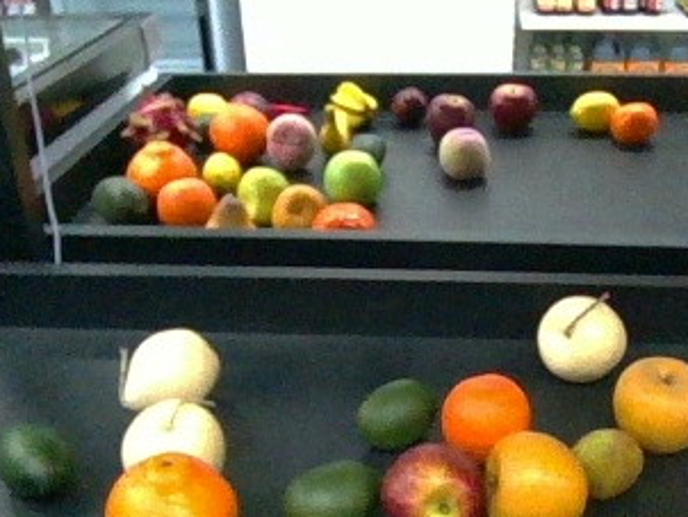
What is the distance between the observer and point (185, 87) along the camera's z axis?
175.0cm

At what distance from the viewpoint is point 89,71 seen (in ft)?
5.276

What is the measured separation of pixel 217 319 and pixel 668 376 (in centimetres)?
48.5

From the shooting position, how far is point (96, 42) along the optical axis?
1648 millimetres

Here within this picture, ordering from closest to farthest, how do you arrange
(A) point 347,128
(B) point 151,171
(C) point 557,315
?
(C) point 557,315 → (B) point 151,171 → (A) point 347,128

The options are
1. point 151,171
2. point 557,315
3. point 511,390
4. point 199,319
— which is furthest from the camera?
point 151,171

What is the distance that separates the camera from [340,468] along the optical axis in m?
0.715

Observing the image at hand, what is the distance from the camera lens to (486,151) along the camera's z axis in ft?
4.565

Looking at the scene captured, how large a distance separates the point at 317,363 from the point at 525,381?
21.3 cm

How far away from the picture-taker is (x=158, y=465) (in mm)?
659

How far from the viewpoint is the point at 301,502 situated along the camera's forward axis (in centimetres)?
69.4

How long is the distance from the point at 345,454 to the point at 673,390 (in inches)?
11.55

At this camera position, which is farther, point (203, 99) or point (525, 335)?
point (203, 99)

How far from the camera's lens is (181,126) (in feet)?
4.810

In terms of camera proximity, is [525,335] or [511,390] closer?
[511,390]

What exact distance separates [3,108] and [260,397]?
0.424 m

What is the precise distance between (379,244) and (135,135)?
58.1 cm

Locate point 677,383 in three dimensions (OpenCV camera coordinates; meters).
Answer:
(0.290, 0.108, 0.759)

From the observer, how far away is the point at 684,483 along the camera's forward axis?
73.0 cm

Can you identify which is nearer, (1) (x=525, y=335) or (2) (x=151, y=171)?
(1) (x=525, y=335)

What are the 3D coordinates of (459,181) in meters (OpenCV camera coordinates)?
(0.177, -0.116, 1.393)

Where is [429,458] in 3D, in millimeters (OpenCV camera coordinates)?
(65, 154, 681)

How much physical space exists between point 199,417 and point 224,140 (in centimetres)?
78.0
